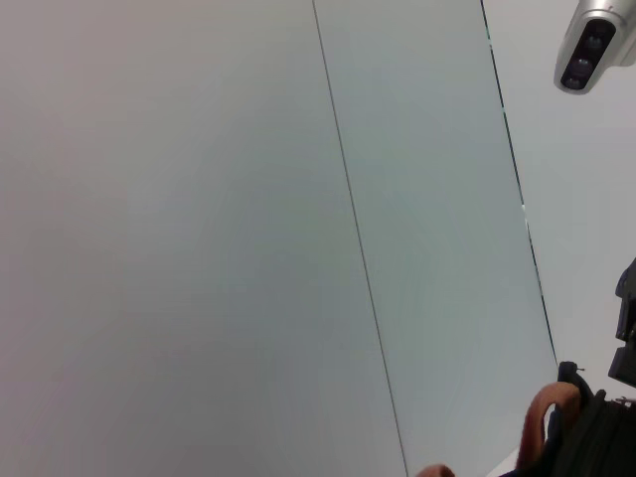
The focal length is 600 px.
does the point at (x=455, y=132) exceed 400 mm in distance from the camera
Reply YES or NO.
YES
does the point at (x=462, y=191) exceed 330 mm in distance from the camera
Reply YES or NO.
YES
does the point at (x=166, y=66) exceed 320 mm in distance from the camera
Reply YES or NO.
YES
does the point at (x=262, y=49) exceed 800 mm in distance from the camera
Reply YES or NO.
NO
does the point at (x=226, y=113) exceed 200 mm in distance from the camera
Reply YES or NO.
YES
